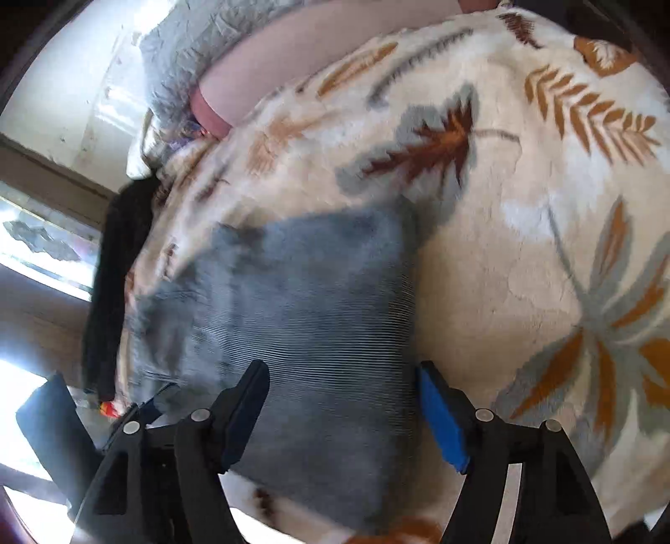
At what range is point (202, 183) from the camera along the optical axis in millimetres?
455

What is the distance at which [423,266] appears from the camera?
0.467 feet

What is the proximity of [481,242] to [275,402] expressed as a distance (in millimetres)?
154

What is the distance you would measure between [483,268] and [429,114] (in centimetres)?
15.4

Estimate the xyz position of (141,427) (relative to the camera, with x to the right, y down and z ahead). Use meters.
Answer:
(-0.069, 0.048, 0.061)

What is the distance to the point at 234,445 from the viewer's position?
7.0 centimetres

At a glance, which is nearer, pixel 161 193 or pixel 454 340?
pixel 454 340

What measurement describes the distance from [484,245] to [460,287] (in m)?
0.028

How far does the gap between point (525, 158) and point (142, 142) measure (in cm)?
95.0

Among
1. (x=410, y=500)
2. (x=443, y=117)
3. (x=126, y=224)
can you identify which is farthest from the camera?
(x=126, y=224)

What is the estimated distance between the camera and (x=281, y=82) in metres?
0.430

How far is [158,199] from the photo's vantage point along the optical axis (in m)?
0.631

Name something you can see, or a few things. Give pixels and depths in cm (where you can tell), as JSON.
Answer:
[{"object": "grey cushion", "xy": [201, 50]}, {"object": "dark garment", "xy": [113, 276]}, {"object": "blanket", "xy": [524, 251], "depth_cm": 10.9}, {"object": "folded pants", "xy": [302, 310], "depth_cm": 15.3}]

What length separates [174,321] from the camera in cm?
24.8

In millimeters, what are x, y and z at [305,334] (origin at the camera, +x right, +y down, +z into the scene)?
(-18, 24, 146)

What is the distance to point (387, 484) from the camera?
0.099m

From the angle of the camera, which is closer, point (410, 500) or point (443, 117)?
point (410, 500)

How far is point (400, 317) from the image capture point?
4.97 inches
